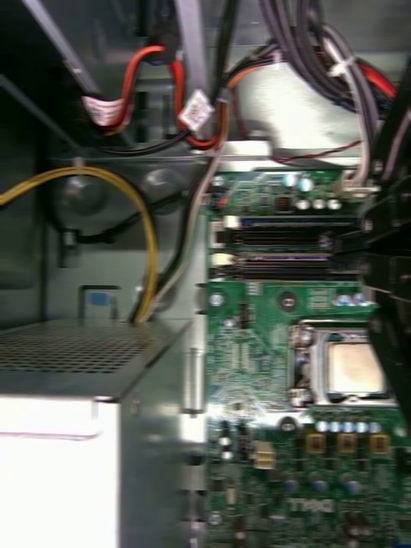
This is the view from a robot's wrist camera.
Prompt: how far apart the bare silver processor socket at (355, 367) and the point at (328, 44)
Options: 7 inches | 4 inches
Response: 7 inches

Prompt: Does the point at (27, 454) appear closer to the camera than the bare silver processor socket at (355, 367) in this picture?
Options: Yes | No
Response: Yes

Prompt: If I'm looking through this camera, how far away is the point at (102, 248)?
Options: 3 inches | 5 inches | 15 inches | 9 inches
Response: 9 inches

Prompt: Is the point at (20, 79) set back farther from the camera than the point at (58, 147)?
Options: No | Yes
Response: No

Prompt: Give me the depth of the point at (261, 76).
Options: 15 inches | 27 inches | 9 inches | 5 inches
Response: 9 inches

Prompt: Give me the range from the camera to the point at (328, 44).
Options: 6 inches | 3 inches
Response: 6 inches

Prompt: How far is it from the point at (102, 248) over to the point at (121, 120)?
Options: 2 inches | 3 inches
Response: 3 inches

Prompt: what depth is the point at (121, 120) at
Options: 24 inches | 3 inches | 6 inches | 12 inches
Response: 6 inches

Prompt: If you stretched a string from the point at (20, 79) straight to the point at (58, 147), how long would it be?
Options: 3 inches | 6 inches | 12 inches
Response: 3 inches

